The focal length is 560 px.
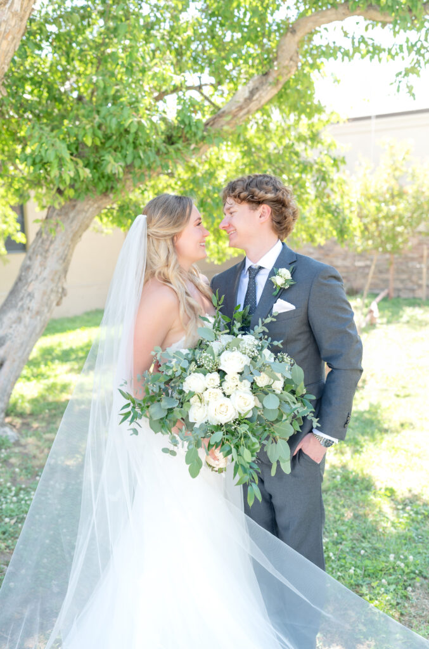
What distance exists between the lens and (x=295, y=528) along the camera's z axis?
8.94ft

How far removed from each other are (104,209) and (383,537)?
200 inches

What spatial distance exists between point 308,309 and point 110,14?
466cm

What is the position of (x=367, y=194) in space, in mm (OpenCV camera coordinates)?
(3547, -3025, 13102)

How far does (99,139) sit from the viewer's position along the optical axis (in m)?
5.38

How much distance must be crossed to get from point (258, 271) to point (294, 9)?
4309mm

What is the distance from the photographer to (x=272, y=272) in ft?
9.13

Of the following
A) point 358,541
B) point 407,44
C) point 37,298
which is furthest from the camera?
point 37,298

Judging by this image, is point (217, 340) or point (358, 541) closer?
point (217, 340)

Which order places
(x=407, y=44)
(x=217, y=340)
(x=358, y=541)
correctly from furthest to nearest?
(x=407, y=44) → (x=358, y=541) → (x=217, y=340)

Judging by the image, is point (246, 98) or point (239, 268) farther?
point (246, 98)

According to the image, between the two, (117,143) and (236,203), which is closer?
(236,203)

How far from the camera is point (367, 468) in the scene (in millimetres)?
5516

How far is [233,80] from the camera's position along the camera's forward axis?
6.64m

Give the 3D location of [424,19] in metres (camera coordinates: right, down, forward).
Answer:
(1.85, -2.69, 4.98)

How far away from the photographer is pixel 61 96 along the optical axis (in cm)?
620

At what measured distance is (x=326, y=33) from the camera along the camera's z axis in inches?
239

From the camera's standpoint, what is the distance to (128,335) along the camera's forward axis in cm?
267

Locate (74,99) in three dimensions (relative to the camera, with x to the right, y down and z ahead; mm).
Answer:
(-1560, -2503, 6285)

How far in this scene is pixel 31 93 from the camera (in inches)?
238

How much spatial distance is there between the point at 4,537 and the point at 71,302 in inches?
489

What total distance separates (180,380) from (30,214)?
1326 cm

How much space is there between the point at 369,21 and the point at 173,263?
4425 millimetres
